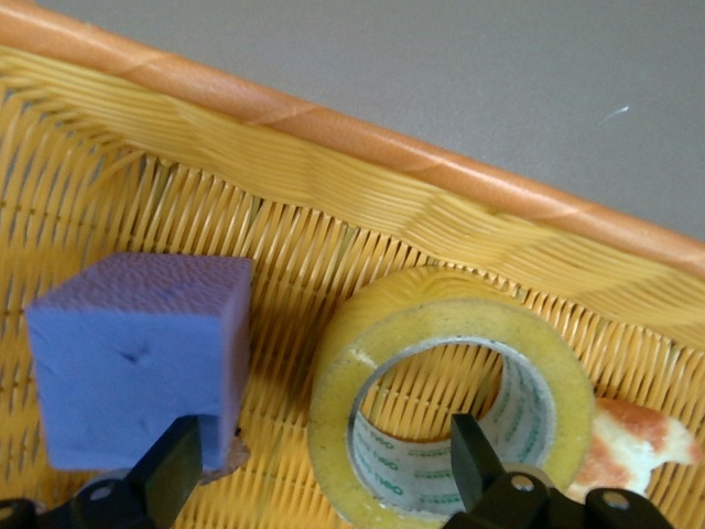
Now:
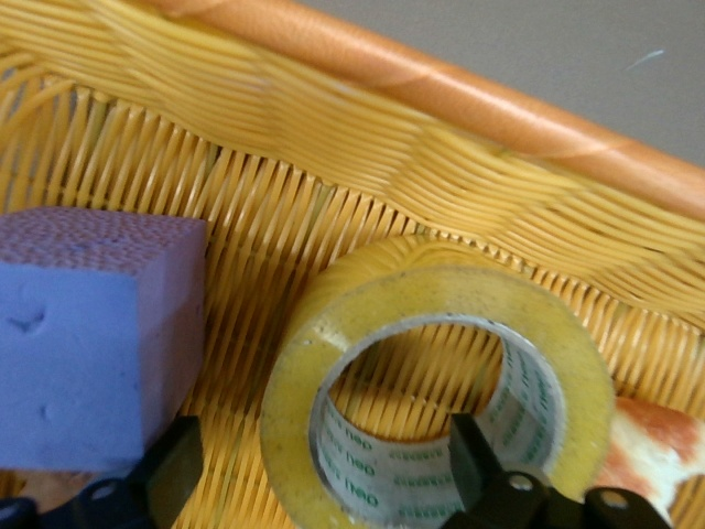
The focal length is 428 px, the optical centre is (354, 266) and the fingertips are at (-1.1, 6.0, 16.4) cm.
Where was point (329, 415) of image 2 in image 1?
[358, 420]
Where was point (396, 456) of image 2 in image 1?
[414, 454]
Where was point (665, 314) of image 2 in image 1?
[640, 326]
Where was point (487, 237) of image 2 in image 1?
[487, 267]
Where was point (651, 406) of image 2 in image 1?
[629, 405]
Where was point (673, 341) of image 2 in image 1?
[648, 348]
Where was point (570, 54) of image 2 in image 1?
[552, 112]
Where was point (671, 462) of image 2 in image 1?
[645, 452]
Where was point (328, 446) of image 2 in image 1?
[360, 446]
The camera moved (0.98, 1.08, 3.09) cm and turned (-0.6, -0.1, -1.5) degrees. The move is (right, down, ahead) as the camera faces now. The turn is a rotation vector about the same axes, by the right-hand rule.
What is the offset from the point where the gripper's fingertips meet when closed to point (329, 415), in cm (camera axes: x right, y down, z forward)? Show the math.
Same point in image 1: (358, 420)
Lens distortion: small
With the camera's turn undone = (358, 420) rotated by (0.6, 0.1, 1.5) degrees = (355, 415)
Shift in x = 355 - 329 = 26 px
Pixels from centre = 355 - 354 = 1 px
Depth = (focal length * move right - pixels from centre * move ahead) / shift = (428 * 0.98 - 1 * 3.09) / 26 = (419.44 - 3.09) / 26 = 416.35 / 26 = 16.0 cm
Right of the camera = (x - centre x) * depth / focal length = (329 - 354) * 16.0 / 428 = -0.9 cm
Down from the camera = (y - centre y) * depth / focal length = (415 - 266) * 16.0 / 428 = 5.6 cm
Offset = (right, down, depth) - fingertips = (-0.9, 5.6, 16.0) - (-1.1, 6.0, 16.4) = (0.2, -0.4, -0.4) cm
Between the fingers? yes
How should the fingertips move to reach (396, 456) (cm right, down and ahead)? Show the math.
Same point in image 1: (414, 454)
Lens distortion: small
With the camera's turn undone = (414, 454) rotated by (0.6, 0.1, 1.5) degrees = (410, 450)
Shift in x = 410 - 396 = 14 px
Pixels from centre = 410 - 354 = 56 px
Depth = (focal length * move right - pixels from centre * move ahead) / shift = (428 * 0.98 - 56 * 3.09) / 14 = (419.44 - 173.04) / 14 = 246.4 / 14 = 17.6 cm
Right of the camera = (x - centre x) * depth / focal length = (396 - 354) * 17.6 / 428 = 1.7 cm
Down from the camera = (y - centre y) * depth / focal length = (456 - 266) * 17.6 / 428 = 7.8 cm
Offset = (right, down, depth) - fingertips = (1.7, 7.8, 17.6) - (-1.1, 6.0, 16.4) = (2.8, 1.8, 1.2) cm
Between the fingers? no
